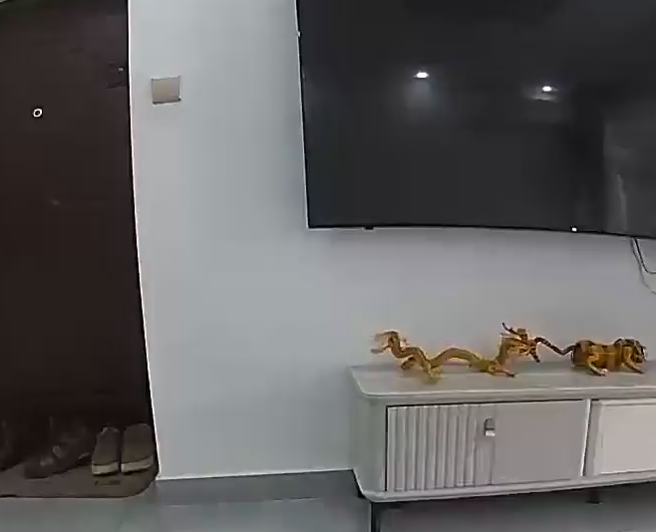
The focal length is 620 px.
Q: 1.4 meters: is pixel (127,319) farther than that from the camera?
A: Yes.
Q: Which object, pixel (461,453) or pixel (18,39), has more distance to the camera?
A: Pixel (18,39).
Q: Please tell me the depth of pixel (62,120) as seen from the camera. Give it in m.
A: About 2.27 meters.
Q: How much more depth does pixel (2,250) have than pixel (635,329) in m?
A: About 0.45 meters.
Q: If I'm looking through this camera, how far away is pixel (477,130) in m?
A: About 1.70 meters.
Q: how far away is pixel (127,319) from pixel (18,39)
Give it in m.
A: About 1.31 meters.
